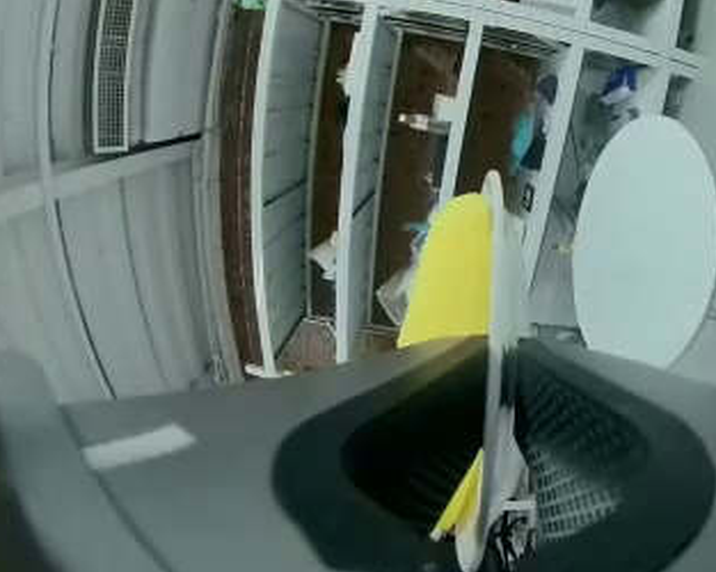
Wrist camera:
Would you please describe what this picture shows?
A sideways view over a dark gripper with a yellow finger shows brown shelves with pale frames holding assorted items, beside a pale oval surface and grey panels.
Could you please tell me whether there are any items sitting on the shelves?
Yes, there are some.
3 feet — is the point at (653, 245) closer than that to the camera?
Yes
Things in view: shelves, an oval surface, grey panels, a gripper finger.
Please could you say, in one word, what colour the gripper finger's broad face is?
Yellow
